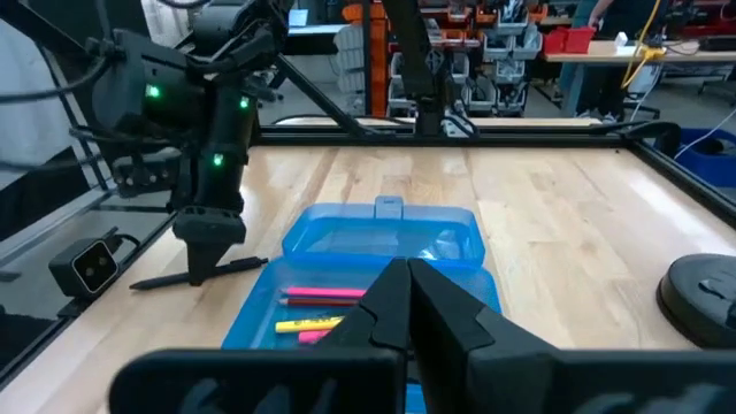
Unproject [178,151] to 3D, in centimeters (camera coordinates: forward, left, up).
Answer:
(34.3, 17.7, 5.3)

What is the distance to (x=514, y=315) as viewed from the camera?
33.0cm

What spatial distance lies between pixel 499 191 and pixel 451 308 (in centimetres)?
49.4

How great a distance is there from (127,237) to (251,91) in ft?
0.817

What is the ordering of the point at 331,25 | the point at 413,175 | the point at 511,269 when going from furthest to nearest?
the point at 331,25, the point at 413,175, the point at 511,269

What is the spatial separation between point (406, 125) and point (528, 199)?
31.6 centimetres

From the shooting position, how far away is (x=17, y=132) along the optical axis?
175.3 cm

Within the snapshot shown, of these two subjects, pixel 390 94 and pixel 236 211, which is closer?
pixel 236 211

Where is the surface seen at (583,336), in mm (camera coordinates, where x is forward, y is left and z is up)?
(308, -176, -106)

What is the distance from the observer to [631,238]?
16.88 inches

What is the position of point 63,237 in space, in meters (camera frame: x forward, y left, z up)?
(1.802, 1.498, -0.141)

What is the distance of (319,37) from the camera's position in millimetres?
3327

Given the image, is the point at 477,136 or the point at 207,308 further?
the point at 477,136

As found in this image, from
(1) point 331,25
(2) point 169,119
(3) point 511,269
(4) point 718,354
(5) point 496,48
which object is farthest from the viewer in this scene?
(1) point 331,25

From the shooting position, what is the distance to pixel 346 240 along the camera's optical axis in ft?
1.471

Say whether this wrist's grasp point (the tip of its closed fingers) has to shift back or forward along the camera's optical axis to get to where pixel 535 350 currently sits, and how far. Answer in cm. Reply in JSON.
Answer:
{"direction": "back", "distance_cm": 5.4}

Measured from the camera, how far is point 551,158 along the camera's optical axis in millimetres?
625

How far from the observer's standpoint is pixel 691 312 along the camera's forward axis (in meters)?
0.306

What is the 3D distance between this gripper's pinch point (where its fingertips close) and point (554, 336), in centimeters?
26.0

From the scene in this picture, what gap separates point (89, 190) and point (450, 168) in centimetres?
233.1

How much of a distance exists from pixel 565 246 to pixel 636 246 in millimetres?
79

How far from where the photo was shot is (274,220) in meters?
0.495

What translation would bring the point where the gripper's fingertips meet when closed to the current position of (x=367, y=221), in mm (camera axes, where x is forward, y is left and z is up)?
(362, 15, 2)

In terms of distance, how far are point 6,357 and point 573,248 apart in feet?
1.817

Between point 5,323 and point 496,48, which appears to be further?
point 496,48

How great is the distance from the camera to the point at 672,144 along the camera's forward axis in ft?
2.064

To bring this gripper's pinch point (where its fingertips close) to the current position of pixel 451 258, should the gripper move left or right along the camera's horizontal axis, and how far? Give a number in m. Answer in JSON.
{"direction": "right", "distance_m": 0.077}
